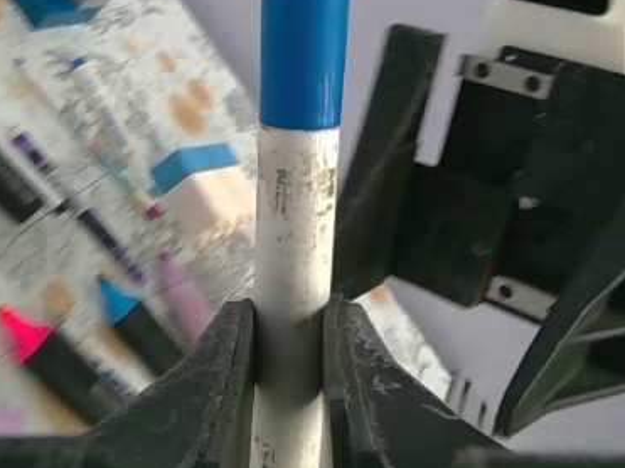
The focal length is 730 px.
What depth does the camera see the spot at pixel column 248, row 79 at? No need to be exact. 70 centimeters
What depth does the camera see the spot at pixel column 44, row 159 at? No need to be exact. 43 centimeters
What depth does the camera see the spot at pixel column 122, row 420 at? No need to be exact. 8 centimeters
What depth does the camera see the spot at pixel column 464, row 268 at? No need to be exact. 28 centimeters
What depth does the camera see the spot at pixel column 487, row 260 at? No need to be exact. 28 centimeters
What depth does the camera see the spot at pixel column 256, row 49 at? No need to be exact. 70 centimeters
